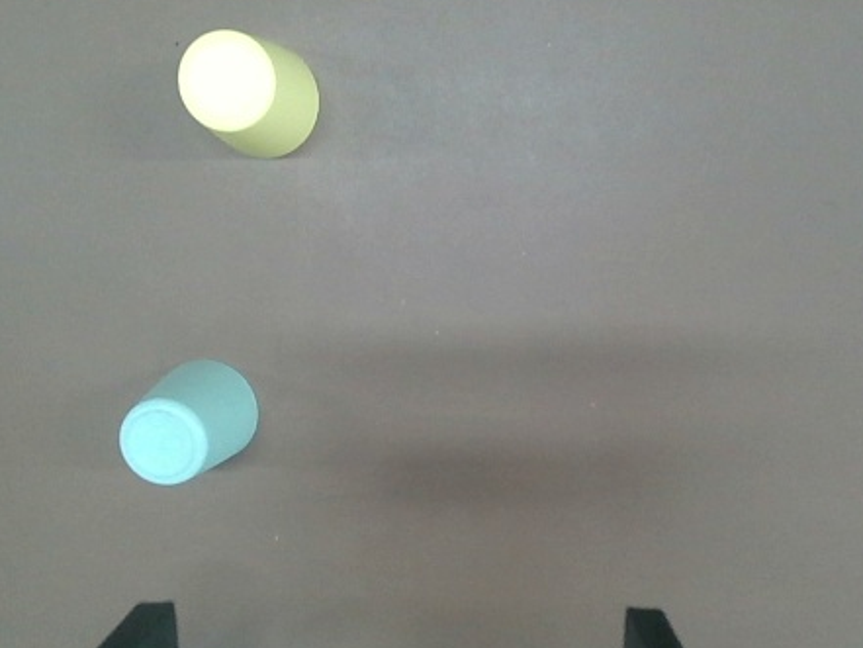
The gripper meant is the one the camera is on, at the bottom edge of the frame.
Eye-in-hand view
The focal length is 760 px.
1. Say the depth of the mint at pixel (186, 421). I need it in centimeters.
Approx. 46.7 centimetres.
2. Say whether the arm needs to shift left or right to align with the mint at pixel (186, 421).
Left.
